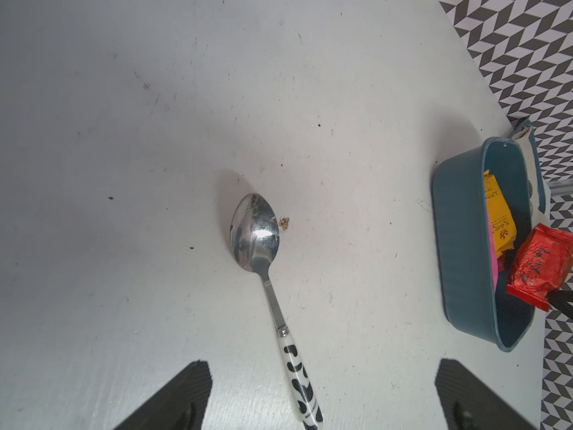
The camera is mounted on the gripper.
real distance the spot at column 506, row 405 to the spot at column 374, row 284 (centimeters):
19
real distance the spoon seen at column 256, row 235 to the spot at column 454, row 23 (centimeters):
49
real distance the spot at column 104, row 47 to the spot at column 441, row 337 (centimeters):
43
